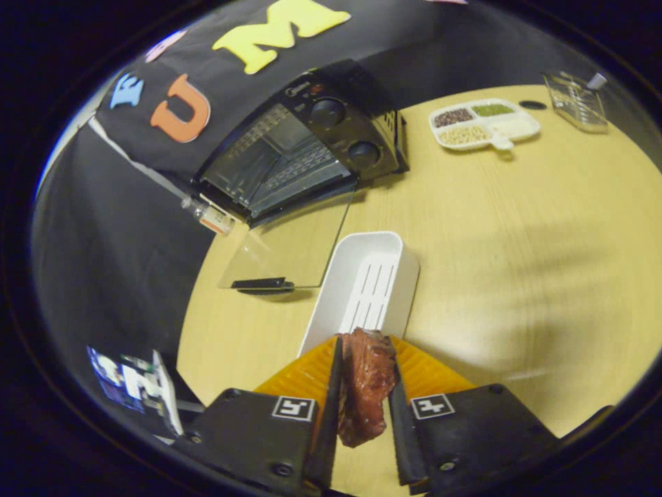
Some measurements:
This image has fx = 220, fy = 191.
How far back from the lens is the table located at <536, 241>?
About 12.4 cm from the camera.
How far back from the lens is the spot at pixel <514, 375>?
About 8.3 cm from the camera.
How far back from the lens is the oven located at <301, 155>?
About 44.0 cm from the camera.
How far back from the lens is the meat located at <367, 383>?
About 8.4 cm from the camera.
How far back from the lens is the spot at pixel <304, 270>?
About 28.7 cm from the camera.
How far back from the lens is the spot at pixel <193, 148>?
About 64.8 cm from the camera.
